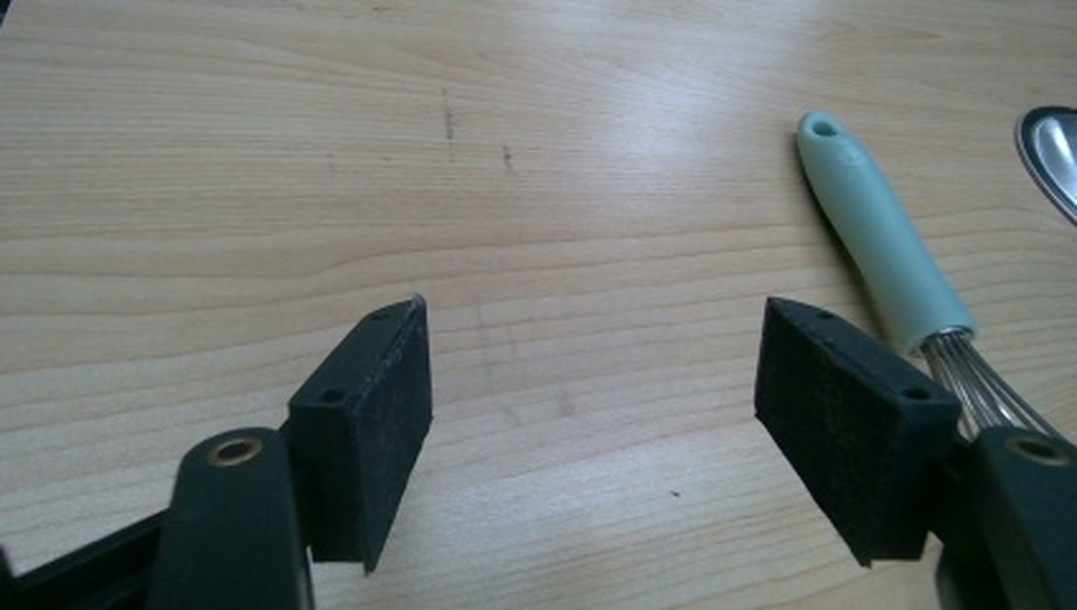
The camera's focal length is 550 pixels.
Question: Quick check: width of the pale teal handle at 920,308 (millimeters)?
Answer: 23 mm

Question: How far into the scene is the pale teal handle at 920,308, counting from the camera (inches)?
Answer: 7.1 in

